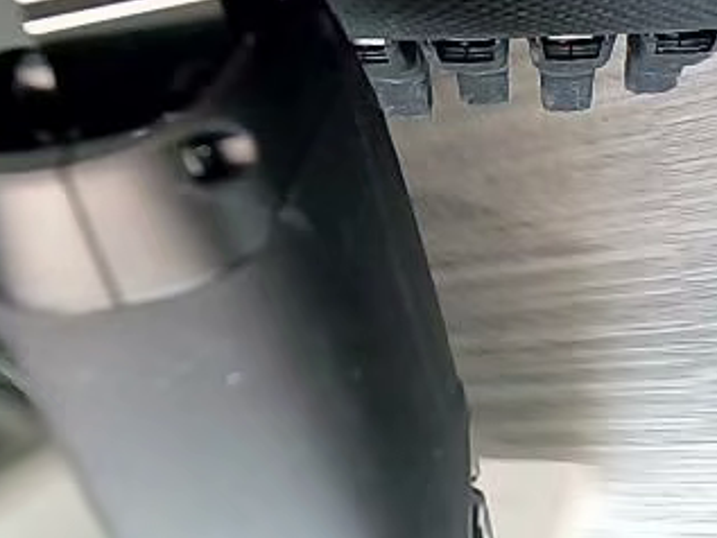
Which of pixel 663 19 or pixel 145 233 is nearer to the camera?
pixel 145 233

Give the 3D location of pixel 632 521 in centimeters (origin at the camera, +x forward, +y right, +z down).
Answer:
(82.3, 33.9, 31.9)

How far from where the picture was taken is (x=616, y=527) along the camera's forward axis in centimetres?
83.6

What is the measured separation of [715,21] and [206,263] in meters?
0.07

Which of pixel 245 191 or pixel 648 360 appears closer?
pixel 245 191

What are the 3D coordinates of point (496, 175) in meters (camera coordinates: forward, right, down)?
(0.724, 0.146, -0.100)

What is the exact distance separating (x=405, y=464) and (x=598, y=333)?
2.384 feet

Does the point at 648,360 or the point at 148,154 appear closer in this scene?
the point at 148,154

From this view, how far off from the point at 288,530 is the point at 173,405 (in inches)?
0.58

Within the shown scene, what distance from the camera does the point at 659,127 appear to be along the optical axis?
0.62 metres

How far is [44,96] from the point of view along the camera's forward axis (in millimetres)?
57

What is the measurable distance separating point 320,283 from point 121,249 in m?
0.01

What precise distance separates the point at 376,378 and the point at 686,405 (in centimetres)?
77.3

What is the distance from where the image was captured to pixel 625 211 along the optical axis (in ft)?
2.20

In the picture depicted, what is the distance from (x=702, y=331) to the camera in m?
0.68

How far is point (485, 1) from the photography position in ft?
0.25

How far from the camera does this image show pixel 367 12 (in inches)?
3.15

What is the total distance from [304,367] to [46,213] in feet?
0.07

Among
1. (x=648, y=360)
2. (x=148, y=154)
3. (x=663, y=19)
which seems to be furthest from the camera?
(x=648, y=360)

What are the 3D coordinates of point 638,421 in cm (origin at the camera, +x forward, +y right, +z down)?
(76.3, 32.4, 18.1)

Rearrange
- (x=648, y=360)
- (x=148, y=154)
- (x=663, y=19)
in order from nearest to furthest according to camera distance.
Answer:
(x=148, y=154), (x=663, y=19), (x=648, y=360)

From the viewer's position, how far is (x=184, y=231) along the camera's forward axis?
0.05 meters

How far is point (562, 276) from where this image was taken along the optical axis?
0.73 m
